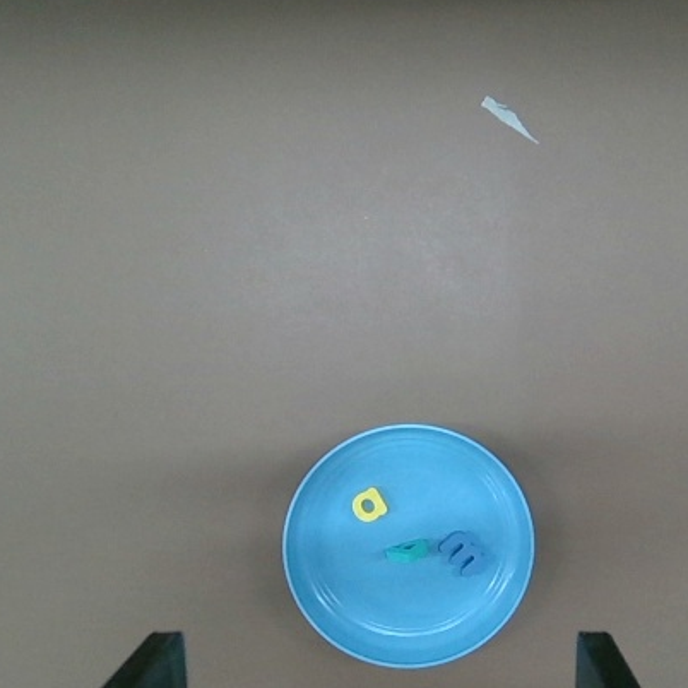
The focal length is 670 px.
The along-axis distance from the fingertips to the blue plate located at [387, 603] works out to 366 millimetres.
